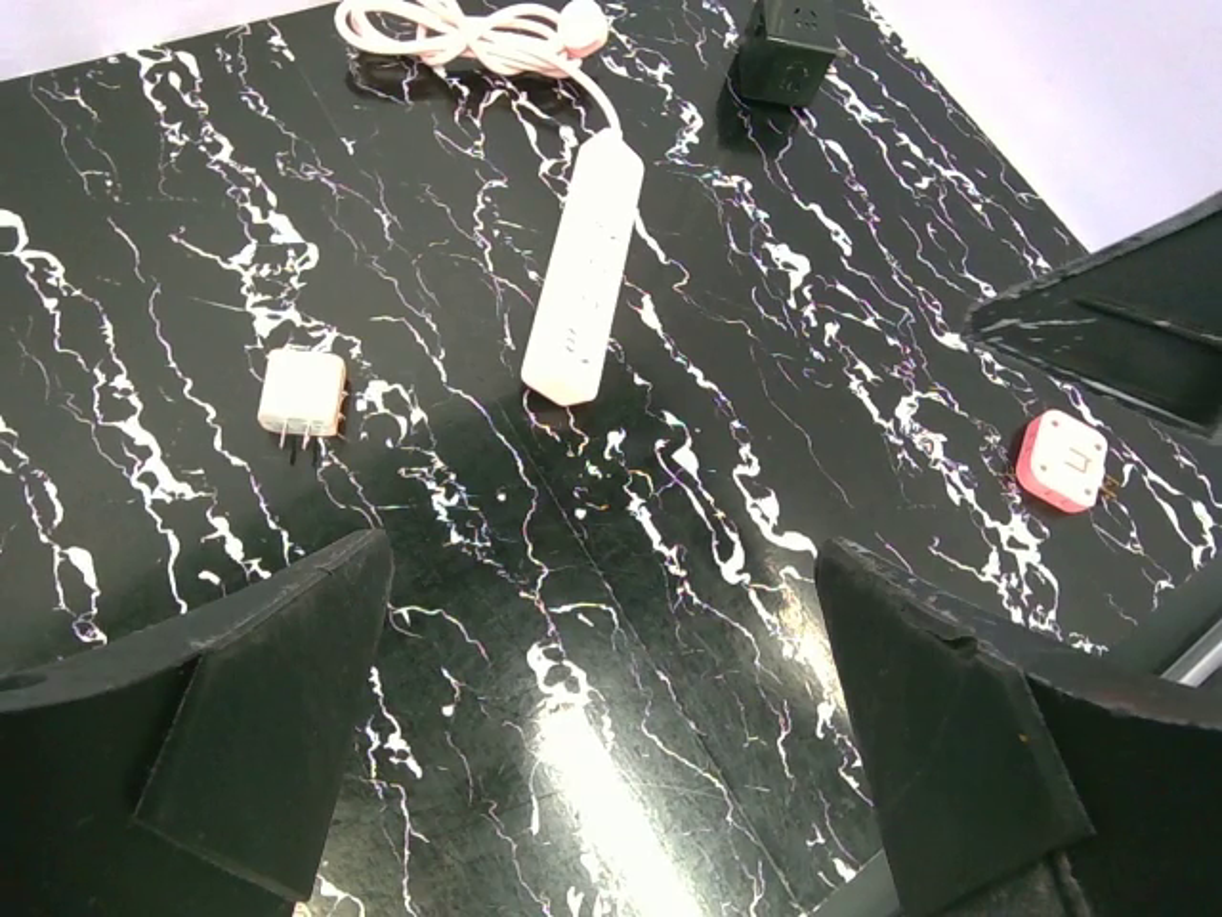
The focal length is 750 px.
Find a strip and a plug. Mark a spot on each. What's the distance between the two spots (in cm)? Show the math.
Strip: at (583, 268), depth: about 48.7 cm
Plug: at (302, 398), depth: about 42.3 cm
Difference across the image: about 18.2 cm
Depth difference = 48.7 - 42.3 = 6.4 cm
Distance = sqrt(difference across the image^2 + depth difference^2) = sqrt(18.2^2 + 6.4^2) = 19.3 cm
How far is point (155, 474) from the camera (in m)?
0.419
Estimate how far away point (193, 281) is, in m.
0.466
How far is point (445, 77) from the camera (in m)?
0.564
